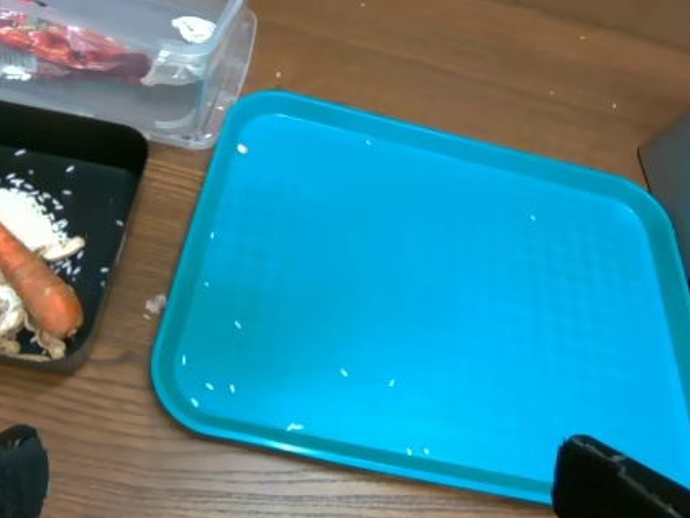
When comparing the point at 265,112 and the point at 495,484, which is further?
the point at 265,112

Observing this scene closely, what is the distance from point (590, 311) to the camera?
452mm

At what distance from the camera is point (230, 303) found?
0.37 meters

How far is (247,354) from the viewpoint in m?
0.36

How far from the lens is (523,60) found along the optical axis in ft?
2.01

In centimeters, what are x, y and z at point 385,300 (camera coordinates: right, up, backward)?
(2.9, -3.1, -40.7)

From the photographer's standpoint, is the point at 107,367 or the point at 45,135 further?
the point at 45,135

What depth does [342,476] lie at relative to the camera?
33.7 centimetres

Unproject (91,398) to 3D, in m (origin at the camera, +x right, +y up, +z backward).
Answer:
(-0.159, -0.087, -0.320)

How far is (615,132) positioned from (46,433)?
59.2 cm

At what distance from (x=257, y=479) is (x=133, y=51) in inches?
13.02

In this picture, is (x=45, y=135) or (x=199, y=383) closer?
(x=199, y=383)

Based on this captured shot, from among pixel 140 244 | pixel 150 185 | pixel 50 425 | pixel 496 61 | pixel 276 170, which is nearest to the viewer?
pixel 50 425

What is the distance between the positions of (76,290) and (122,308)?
3.3 centimetres

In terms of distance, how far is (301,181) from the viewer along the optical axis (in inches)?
17.44

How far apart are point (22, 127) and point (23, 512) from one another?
375 mm

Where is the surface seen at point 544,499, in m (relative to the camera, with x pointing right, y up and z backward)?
(0.129, -0.156, -0.353)

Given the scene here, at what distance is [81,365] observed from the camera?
0.33m

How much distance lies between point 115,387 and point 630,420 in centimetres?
36.8

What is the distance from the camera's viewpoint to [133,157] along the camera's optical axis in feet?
1.30

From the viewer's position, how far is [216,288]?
375 millimetres

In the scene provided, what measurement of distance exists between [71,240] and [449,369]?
28.4 centimetres

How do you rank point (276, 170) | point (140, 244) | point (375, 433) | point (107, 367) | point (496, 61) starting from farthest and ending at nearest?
point (496, 61)
point (276, 170)
point (140, 244)
point (375, 433)
point (107, 367)
